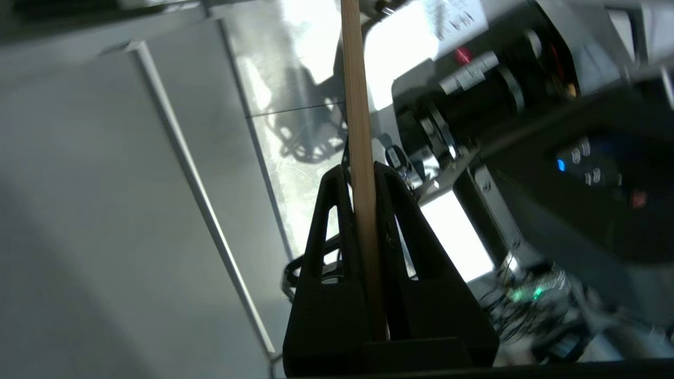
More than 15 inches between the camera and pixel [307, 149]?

yes

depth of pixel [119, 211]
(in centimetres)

around 32.4 centimetres

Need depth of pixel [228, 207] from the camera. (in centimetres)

around 59.1 centimetres

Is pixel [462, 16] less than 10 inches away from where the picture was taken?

no

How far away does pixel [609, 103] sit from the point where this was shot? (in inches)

around 14.8 inches

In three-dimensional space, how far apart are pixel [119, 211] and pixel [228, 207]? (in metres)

around 0.268 metres

